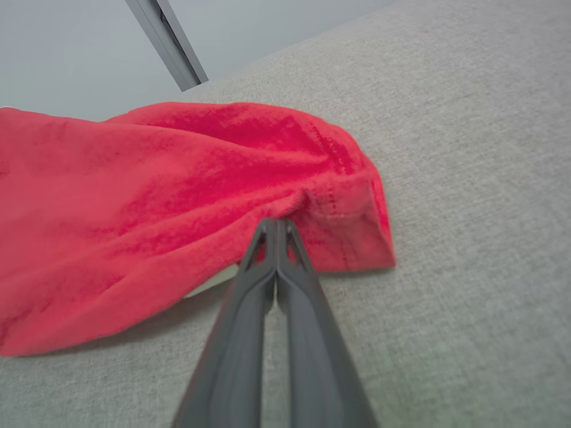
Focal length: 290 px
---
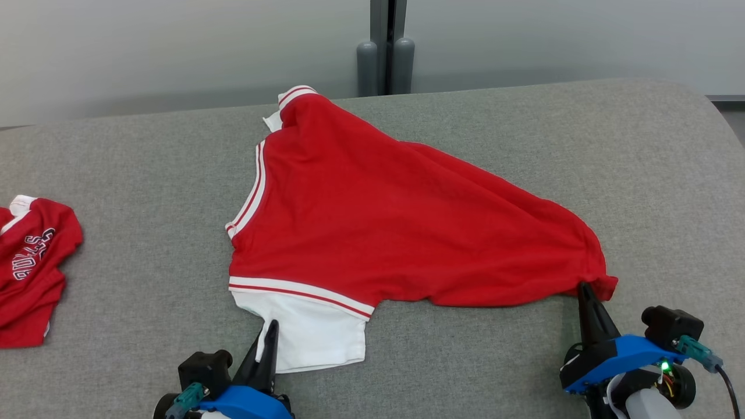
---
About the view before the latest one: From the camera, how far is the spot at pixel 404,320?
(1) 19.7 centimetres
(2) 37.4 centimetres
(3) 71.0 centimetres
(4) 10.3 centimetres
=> 4
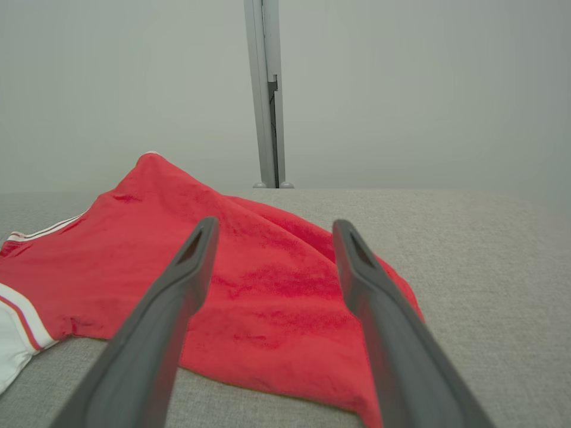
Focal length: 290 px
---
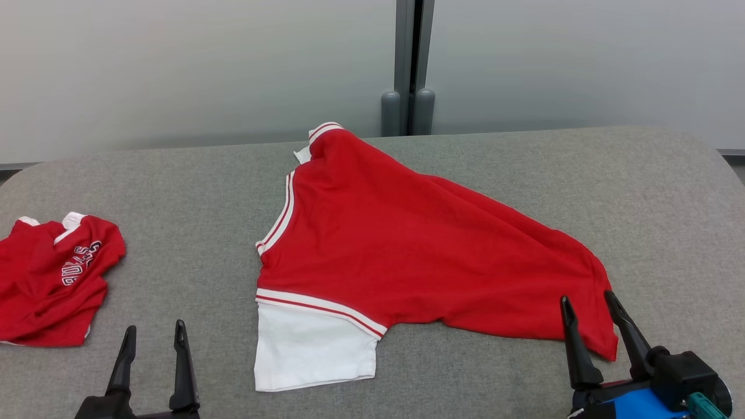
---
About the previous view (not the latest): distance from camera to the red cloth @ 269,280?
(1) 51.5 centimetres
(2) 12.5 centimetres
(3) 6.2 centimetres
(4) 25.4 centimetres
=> 4
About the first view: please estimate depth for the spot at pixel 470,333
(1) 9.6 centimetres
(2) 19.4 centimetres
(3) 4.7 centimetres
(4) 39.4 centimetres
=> 1
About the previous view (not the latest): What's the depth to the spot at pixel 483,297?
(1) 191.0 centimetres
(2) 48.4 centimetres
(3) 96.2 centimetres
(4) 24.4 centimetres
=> 4
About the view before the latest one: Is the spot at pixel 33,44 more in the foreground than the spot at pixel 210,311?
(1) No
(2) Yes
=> 1
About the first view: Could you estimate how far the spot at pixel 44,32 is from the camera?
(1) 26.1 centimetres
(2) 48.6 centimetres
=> 2
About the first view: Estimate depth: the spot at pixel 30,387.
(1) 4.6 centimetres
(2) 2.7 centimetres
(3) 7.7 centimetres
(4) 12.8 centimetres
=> 4
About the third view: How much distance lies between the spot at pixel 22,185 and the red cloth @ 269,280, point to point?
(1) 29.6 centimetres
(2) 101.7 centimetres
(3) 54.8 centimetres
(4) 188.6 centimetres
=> 2
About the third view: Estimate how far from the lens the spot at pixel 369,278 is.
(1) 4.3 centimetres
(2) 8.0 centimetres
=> 2
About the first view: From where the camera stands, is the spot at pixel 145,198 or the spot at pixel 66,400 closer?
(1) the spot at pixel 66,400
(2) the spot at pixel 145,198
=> 1
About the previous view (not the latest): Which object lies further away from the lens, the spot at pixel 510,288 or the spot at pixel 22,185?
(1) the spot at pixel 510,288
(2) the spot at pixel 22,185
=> 2
